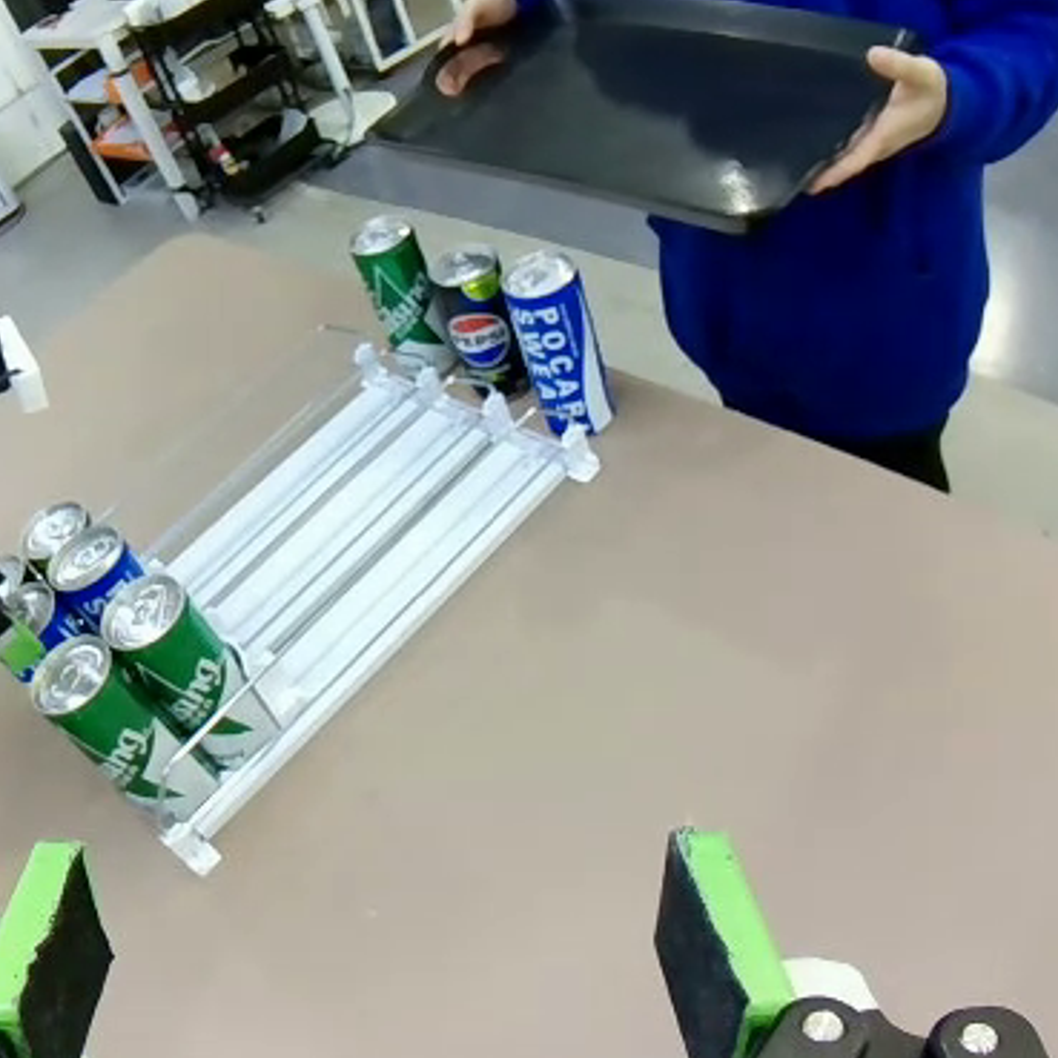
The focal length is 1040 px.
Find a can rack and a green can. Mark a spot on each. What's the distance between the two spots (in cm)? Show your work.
Can rack: pixel (339, 534), depth: about 74.3 cm
Green can: pixel (156, 632), depth: about 54.0 cm
Offset in the image plane: about 9.9 cm
Depth offset = 74.3 - 54.0 = 20.3 cm
Straight-line distance = sqrt(offset in the image plane^2 + depth offset^2) = sqrt(9.9^2 + 20.3^2) = 22.6 cm
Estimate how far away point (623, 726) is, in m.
0.572
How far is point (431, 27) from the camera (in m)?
3.672
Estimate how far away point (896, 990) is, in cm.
42.0
